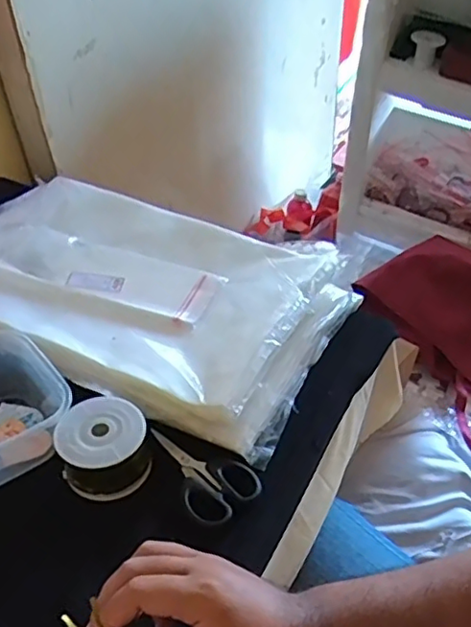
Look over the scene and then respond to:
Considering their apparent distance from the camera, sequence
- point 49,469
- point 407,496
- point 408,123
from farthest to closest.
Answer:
1. point 408,123
2. point 407,496
3. point 49,469

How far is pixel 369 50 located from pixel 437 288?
1.564 feet

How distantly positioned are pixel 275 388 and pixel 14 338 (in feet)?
0.72

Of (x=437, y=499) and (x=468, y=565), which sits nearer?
(x=468, y=565)

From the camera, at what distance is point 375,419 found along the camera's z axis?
0.76 meters

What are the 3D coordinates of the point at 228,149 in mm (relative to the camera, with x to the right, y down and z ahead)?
(-11, -451, 1799)

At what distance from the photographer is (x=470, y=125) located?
1.35 meters

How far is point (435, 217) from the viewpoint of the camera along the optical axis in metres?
1.42

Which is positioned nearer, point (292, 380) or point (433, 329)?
point (292, 380)

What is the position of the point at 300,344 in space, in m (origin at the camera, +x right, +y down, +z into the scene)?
(0.064, 0.032, 0.596)

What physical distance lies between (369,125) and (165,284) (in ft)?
3.02

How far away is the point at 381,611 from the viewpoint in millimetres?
358

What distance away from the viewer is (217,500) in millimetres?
476

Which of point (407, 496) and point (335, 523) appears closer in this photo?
point (335, 523)

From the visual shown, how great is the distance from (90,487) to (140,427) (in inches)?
2.57

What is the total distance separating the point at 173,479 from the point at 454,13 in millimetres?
1149

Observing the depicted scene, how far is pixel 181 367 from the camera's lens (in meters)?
0.55

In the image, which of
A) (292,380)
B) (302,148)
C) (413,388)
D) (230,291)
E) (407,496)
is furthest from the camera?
(302,148)

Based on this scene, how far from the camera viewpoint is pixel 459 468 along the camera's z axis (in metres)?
1.05

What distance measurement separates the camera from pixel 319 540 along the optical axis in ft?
1.75

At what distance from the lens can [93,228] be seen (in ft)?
2.31

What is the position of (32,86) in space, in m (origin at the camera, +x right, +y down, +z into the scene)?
(-0.239, -0.266, 0.816)

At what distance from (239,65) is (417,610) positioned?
1379 millimetres
